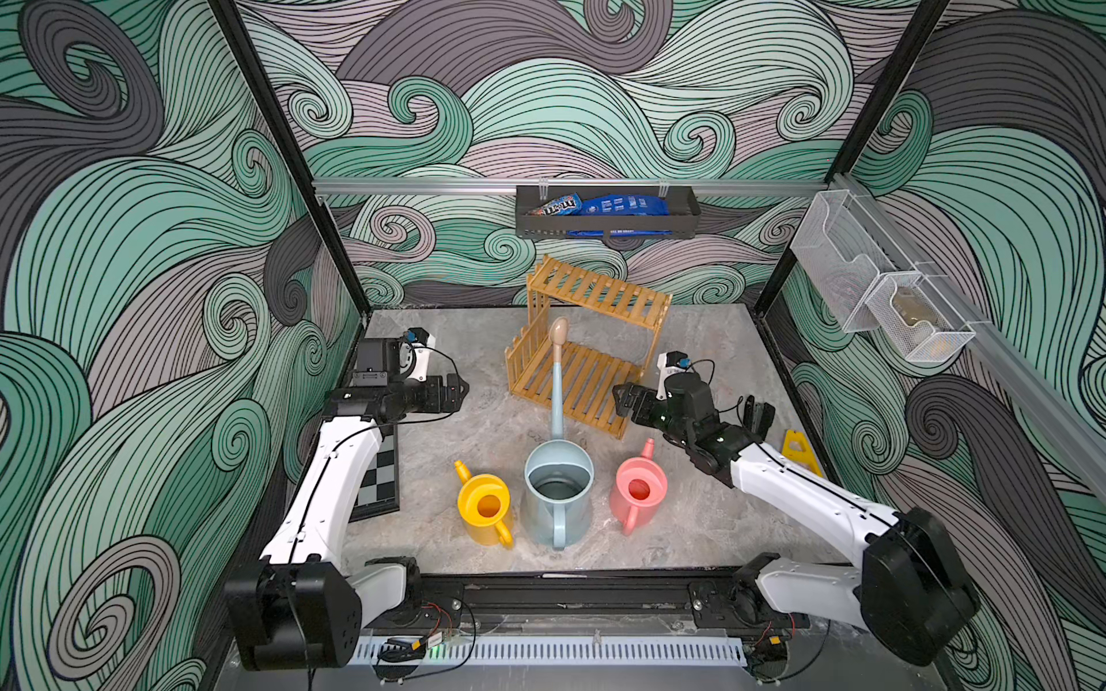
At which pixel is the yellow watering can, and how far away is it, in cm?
(484, 500), 76.4 cm
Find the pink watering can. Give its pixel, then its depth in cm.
(639, 486), 79.5 cm
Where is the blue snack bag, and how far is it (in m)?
(605, 204), 0.943 m
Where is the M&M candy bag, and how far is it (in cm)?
(569, 205), 93.4 cm
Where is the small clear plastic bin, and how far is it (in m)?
(921, 324), 0.651 m
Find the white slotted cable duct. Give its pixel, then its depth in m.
(444, 653), 0.706 m
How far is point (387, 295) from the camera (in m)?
1.251
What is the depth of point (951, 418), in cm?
70.1
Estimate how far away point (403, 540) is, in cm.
82.2
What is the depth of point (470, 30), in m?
0.764
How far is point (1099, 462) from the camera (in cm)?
49.0
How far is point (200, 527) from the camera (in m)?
0.683
